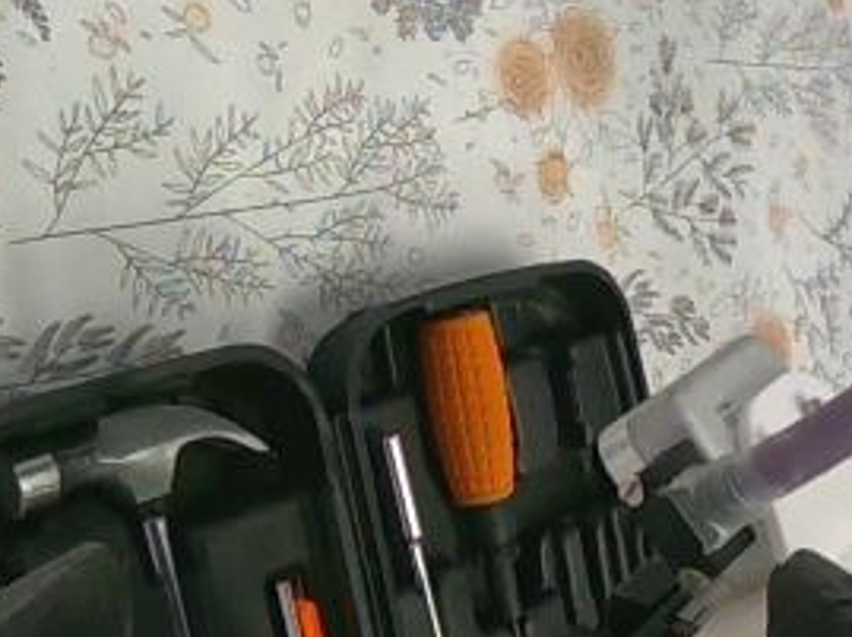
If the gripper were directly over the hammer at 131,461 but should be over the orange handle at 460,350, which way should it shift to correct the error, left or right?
right
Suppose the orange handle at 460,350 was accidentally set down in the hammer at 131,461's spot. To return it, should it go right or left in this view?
right
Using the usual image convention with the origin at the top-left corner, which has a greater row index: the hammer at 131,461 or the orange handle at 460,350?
the hammer
